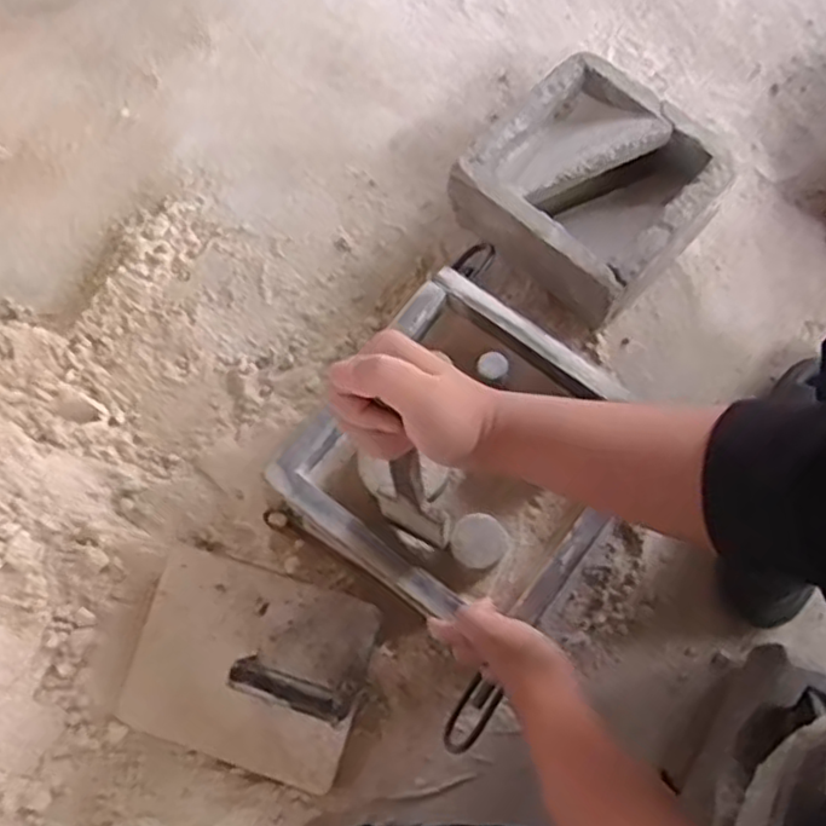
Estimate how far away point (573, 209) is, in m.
0.737
